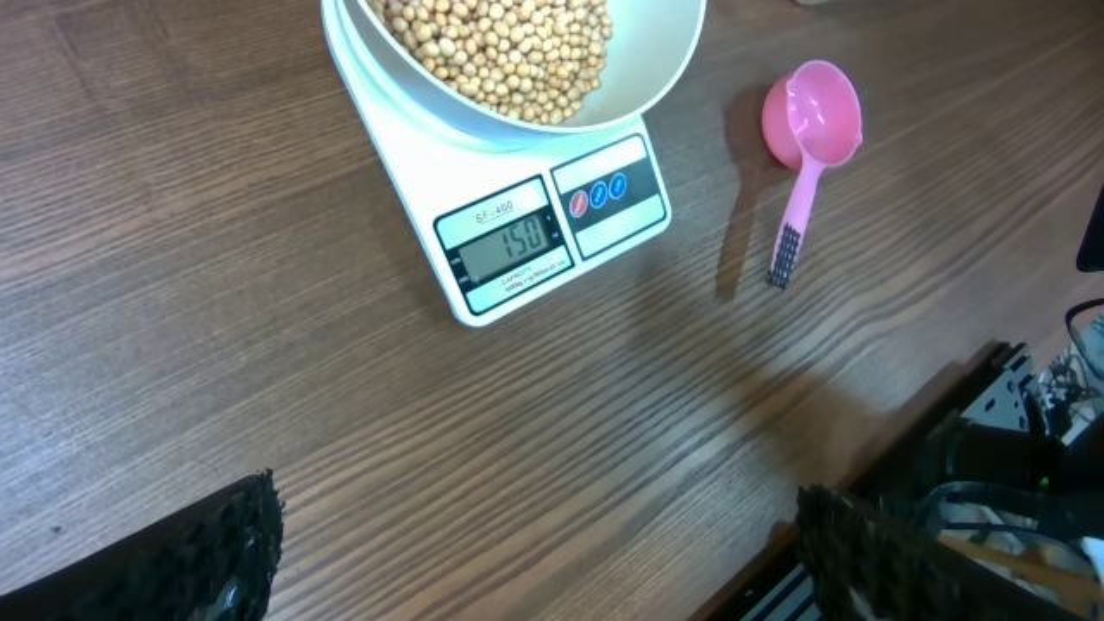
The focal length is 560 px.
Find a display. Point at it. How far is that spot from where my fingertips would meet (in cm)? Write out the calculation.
Where the fingertips would meet: pixel (548, 509), depth ≈ 9.5 cm
Display: pixel (514, 242), depth ≈ 30.1 cm
Forward = object depth − fingertip depth = 30.1 − 9.5 = 20.6 cm
Right of the fingertips ≈ -2.0 cm
Down from the fingertips ≈ -7.1 cm
Straight-line distance = √(forward² + right² + down²) = √(20.6² + (-2.0)² + (-7.1)²) = 21.9 cm
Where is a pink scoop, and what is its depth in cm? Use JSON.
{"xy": [811, 109], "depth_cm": 40.7}
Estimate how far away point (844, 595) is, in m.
0.086
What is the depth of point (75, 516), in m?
0.235
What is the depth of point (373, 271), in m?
0.288
